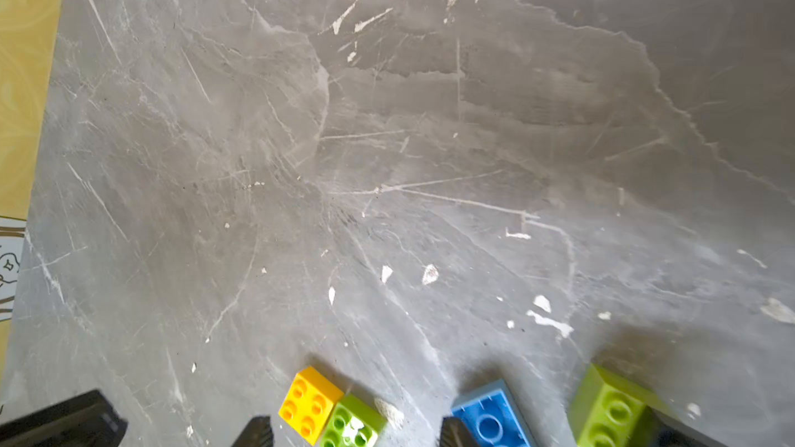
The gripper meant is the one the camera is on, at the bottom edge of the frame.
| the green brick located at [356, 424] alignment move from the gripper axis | Right: 0.2 in, then down: 4.8 in. |
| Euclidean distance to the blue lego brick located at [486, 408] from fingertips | 5.7 in. |
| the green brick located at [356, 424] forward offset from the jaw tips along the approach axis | 3.7 in. |
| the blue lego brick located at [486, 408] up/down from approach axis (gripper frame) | Down: 3.6 in. |
